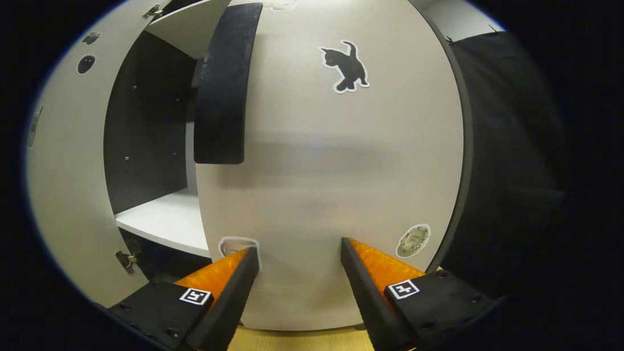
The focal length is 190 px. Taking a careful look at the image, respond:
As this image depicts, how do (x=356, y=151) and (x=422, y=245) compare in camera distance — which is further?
(x=422, y=245)

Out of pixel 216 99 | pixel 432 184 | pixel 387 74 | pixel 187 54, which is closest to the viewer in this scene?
pixel 216 99

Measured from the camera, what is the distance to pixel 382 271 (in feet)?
0.306

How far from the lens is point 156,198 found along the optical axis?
0.957 ft

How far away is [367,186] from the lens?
145 millimetres

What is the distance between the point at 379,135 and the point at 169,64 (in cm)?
48.3

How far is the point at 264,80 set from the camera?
0.120 metres

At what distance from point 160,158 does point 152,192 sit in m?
0.090

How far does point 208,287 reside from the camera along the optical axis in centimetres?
7.3

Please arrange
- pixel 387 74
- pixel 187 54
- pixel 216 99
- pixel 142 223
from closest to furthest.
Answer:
pixel 216 99 < pixel 387 74 < pixel 142 223 < pixel 187 54

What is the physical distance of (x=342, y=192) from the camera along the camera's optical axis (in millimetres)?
144

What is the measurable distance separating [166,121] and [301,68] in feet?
1.239

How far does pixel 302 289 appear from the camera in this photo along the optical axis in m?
0.164

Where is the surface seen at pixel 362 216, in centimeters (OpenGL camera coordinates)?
(4.4, -4.0, -15.0)

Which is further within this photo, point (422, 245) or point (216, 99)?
point (422, 245)

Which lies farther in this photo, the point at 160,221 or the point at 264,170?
the point at 160,221

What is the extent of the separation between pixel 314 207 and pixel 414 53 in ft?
0.651

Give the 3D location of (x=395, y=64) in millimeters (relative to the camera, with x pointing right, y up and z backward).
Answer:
(80, 113, -125)

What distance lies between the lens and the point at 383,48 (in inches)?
4.74

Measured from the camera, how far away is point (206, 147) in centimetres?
10.2

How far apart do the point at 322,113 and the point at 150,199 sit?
0.388 metres

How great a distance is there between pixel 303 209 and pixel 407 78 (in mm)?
163

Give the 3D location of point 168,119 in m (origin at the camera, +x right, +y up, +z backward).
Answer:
(-0.334, 0.147, -0.310)
